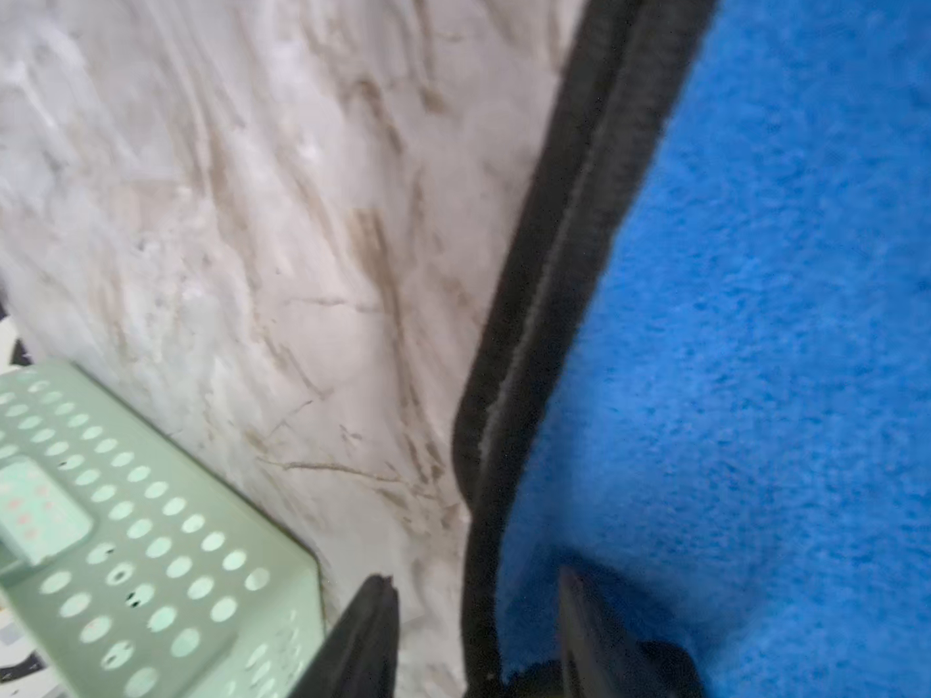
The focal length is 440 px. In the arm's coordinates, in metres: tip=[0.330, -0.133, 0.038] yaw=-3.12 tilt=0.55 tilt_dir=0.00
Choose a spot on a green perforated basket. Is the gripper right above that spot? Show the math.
Green perforated basket: pixel (130, 549)
Going straight down, the gripper lands at: (503, 557)
Error right in the picture ~ -0.164 m
Error up in the picture ~ -0.068 m
Picture right, in the arm's axes = (cos(yaw), sin(yaw)) = (cos(-3.12), sin(-3.12)) = (-1.000, -0.022)
Picture up, in the arm's axes = (-sin(yaw), cos(yaw)) = (0.022, -1.000)
Move = error right * picture right + error up * picture up = -0.164 * (-1.000, -0.022) + (-0.068) * (0.022, -1.000) = (0.163, 0.072) m
New position = tip + move = (0.330, -0.133) + (0.163, 0.072) = (0.493, -0.061) m
Length of the move = sqrt(0.163**2 + 0.072**2) = 0.178 m
Lined up (within 0.02 m)? 0.178 >= 0.02, so no
